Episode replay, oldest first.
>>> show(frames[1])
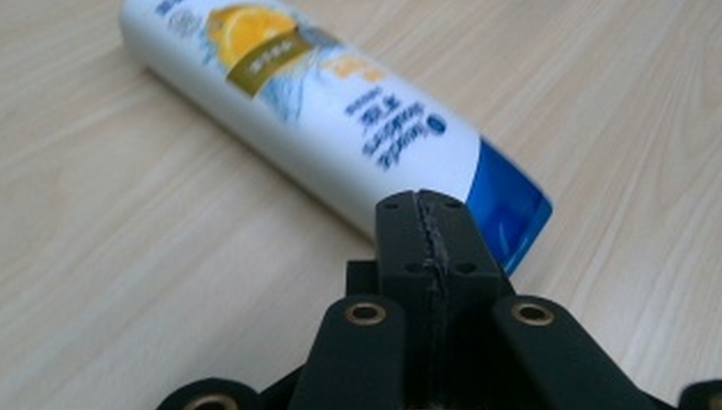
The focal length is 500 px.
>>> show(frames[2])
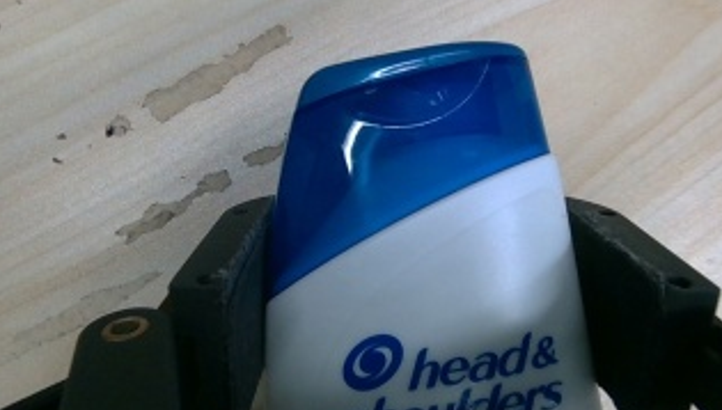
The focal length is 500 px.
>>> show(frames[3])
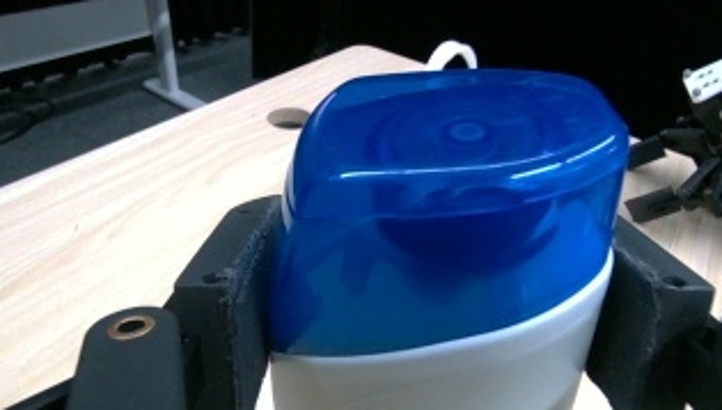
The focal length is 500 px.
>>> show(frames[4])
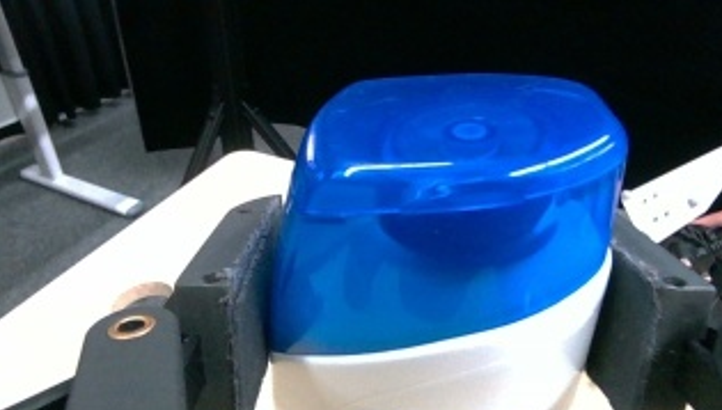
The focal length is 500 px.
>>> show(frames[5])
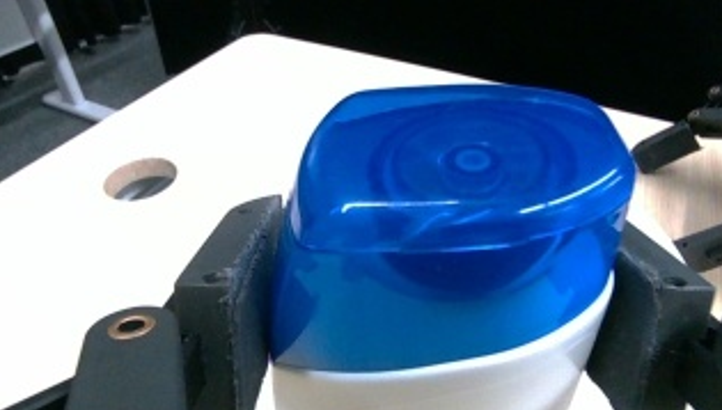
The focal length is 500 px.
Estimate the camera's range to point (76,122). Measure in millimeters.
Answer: 1562
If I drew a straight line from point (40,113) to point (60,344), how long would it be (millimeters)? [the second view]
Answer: 55
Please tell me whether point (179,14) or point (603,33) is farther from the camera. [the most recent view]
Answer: point (179,14)
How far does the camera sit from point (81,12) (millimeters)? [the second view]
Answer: 125
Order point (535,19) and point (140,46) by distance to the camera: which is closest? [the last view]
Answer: point (535,19)
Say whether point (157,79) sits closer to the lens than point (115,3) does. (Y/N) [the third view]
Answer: N
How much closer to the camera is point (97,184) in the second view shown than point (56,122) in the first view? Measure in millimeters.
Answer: 69
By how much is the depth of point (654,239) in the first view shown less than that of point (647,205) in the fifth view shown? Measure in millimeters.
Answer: 135
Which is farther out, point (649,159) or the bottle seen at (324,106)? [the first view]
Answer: point (649,159)
